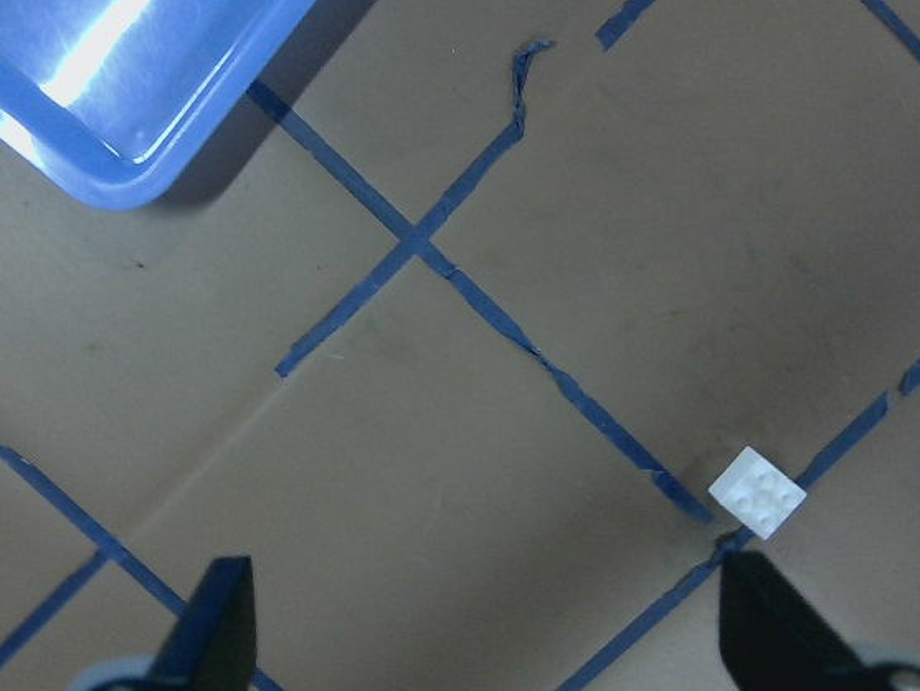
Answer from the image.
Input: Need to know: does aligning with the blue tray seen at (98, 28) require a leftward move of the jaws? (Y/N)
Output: Y
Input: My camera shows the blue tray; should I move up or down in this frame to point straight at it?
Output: up
